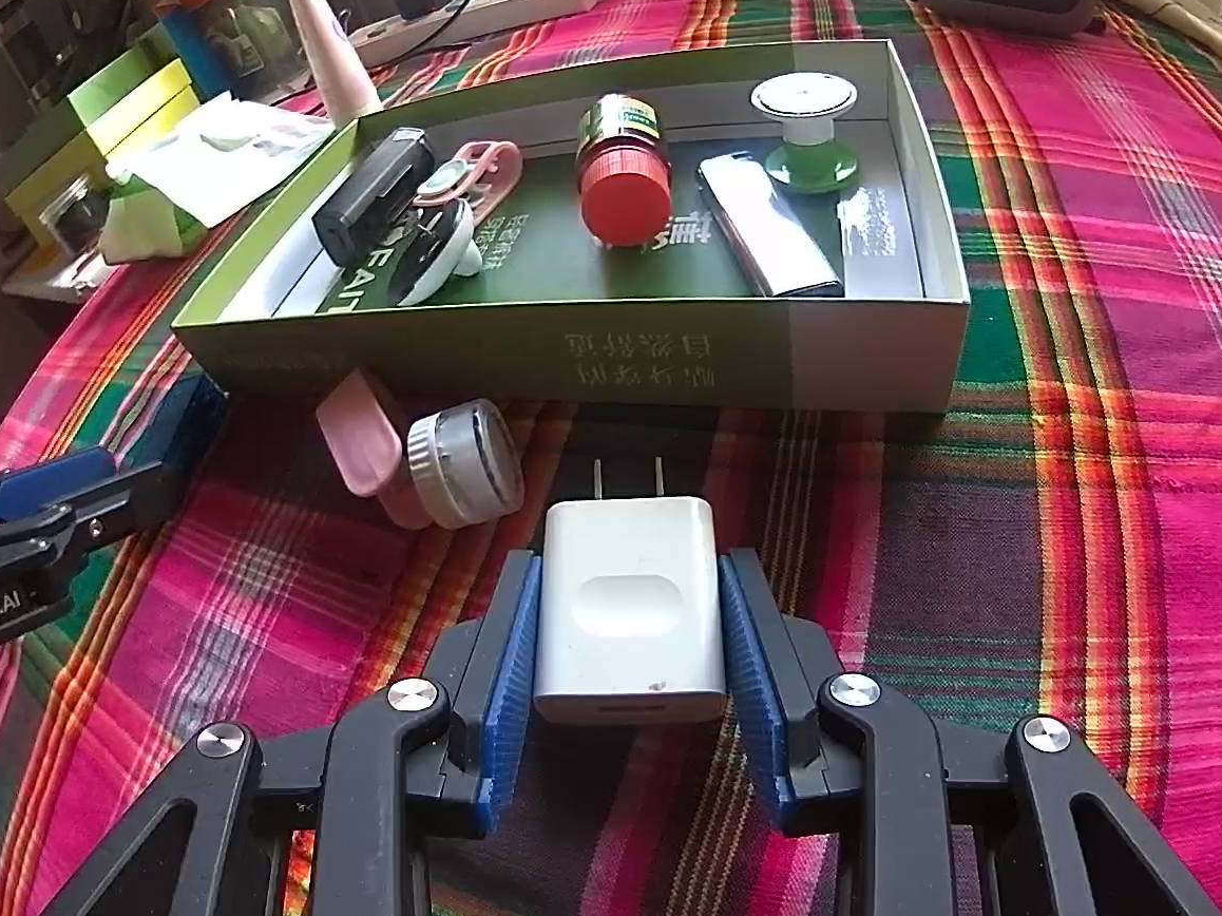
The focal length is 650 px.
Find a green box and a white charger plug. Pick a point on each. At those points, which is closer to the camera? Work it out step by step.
Green box: pixel (272, 320), depth ≈ 16.7 cm
White charger plug: pixel (630, 614), depth ≈ 10.6 cm
Compare the depths: 10.6 < 16.7
Answer: white charger plug
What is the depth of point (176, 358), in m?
0.248
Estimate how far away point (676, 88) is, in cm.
23.2
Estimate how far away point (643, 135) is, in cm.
19.4
